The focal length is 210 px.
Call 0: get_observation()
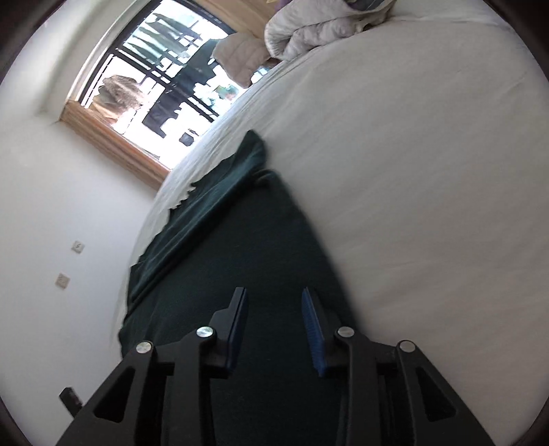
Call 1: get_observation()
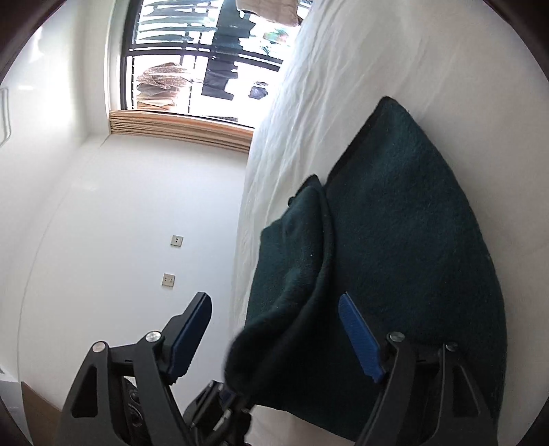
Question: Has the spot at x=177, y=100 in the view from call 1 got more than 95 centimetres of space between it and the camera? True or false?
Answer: True.

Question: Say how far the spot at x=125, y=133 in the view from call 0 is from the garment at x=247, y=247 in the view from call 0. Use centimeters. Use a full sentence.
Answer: The actual distance between the spot at x=125, y=133 in the view from call 0 and the garment at x=247, y=247 in the view from call 0 is close to 388.2 centimetres.

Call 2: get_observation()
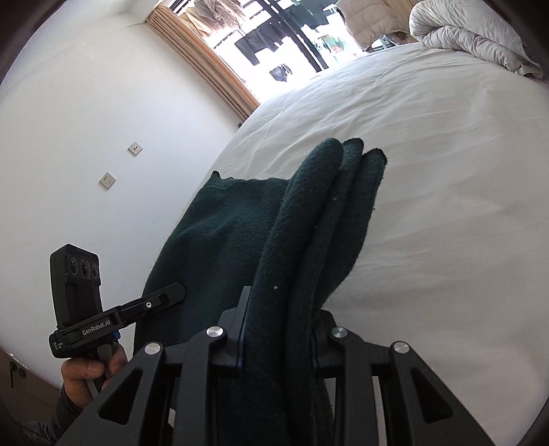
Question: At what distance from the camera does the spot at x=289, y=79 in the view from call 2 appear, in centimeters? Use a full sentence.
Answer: The distance between the lens and the spot at x=289, y=79 in the view from call 2 is 281.1 centimetres.

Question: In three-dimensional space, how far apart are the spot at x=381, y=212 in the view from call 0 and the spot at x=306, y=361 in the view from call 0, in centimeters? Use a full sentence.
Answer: In the real scene, the spot at x=381, y=212 in the view from call 0 and the spot at x=306, y=361 in the view from call 0 are separated by 9.9 centimetres, point to point.

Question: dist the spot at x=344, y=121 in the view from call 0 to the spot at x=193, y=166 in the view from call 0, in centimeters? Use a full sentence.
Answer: The direct distance between the spot at x=344, y=121 in the view from call 0 and the spot at x=193, y=166 in the view from call 0 works out to 65.1 centimetres.

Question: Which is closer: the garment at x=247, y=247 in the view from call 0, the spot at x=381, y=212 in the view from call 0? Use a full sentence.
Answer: Between the garment at x=247, y=247 in the view from call 0 and the spot at x=381, y=212 in the view from call 0, the one that comes first in depth is the spot at x=381, y=212 in the view from call 0.

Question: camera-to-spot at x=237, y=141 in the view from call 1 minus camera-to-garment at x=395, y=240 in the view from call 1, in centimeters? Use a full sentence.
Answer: The distance from the camera to the spot at x=237, y=141 in the view from call 1 exceeds that to the garment at x=395, y=240 in the view from call 1 by 209.4 centimetres.

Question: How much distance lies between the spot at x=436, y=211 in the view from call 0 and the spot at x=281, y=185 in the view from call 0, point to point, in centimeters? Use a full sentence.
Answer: The vector from the spot at x=436, y=211 in the view from call 0 to the spot at x=281, y=185 in the view from call 0 has a length of 14.6 centimetres.

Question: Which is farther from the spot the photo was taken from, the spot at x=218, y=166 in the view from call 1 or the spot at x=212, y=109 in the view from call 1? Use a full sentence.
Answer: Out of the spot at x=218, y=166 in the view from call 1 and the spot at x=212, y=109 in the view from call 1, the one further from the camera is the spot at x=212, y=109 in the view from call 1.

